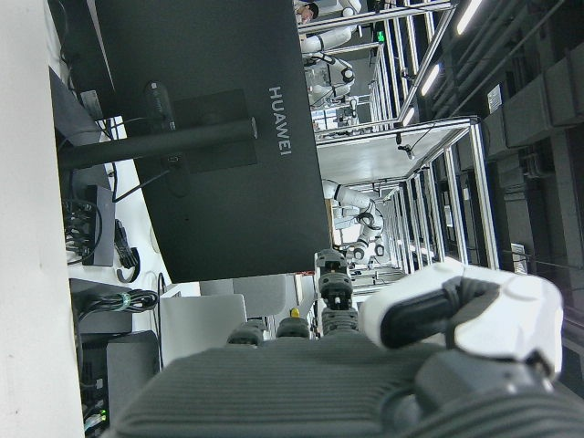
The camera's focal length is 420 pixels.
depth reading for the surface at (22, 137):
0.499 m
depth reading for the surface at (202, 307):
0.896 m
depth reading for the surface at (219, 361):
0.097 m
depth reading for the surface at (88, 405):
0.646 m
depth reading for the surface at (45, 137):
0.536 m
